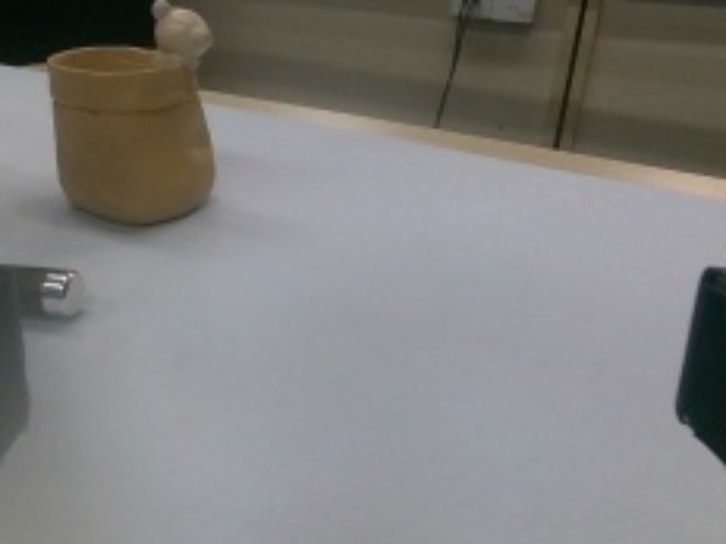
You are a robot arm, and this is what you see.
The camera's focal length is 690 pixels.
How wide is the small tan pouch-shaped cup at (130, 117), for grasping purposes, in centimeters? Approx. 7.4 cm
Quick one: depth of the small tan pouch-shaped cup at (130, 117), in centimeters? Approx. 32.6 cm
